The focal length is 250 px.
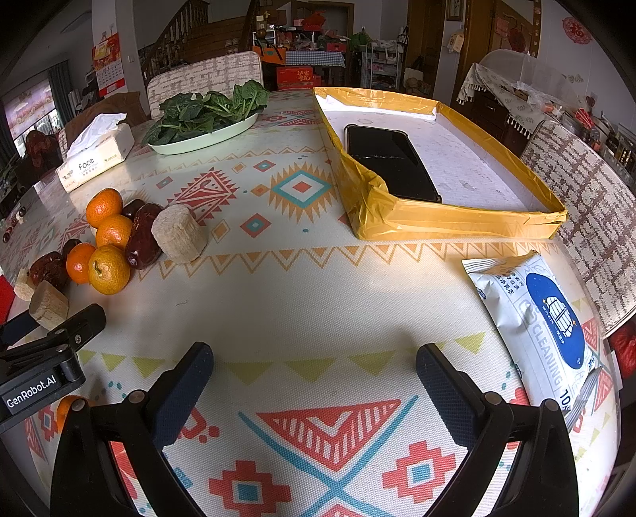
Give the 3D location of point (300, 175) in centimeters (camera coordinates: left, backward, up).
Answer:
(1.3, -21.0, 9.1)

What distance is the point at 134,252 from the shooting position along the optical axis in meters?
0.125

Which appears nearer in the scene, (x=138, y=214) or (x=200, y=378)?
(x=200, y=378)

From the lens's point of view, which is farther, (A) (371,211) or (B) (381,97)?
(B) (381,97)

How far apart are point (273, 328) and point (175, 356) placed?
0.190 feet

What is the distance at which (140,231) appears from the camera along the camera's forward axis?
0.129m

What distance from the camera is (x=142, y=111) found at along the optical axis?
0.563 metres

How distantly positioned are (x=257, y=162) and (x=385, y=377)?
224 millimetres

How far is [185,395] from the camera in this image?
77mm

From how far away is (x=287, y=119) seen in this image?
31.3cm

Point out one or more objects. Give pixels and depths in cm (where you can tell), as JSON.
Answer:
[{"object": "wipes pack", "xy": [536, 322]}, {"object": "yellow-taped tray", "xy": [402, 221], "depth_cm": 13.4}, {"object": "black phone", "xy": [392, 160], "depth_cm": 20.3}]

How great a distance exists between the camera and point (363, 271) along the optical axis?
146 mm

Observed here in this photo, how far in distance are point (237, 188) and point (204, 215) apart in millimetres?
40

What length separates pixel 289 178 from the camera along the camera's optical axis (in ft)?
0.677

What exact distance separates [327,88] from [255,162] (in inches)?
8.17

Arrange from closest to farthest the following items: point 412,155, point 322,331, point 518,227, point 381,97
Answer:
point 322,331 < point 518,227 < point 412,155 < point 381,97

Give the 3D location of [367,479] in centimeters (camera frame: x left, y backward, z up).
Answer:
(-2.3, -7.8, -9.1)

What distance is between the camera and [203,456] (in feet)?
0.271
